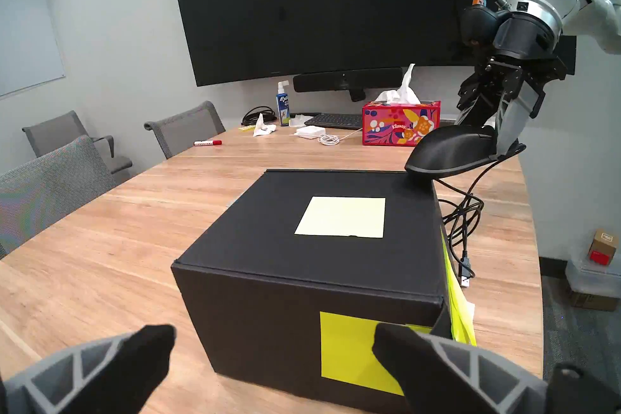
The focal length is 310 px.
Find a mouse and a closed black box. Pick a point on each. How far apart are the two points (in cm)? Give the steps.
Mouse: pixel (448, 151), depth ≈ 29.6 cm
Closed black box: pixel (311, 267), depth ≈ 23.2 cm
Gap in the image plane ≈ 18.4 cm
Depth gap = 29.6 - 23.2 = 6.4 cm
Straight-line distance = √(gap in the image plane² + depth gap²) = √(18.4² + 6.4²) = 19.5 cm
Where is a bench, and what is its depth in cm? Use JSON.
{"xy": [92, 285], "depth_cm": 52.0}
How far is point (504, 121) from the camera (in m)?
0.27
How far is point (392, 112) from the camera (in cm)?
88.0
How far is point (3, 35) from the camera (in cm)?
164.4
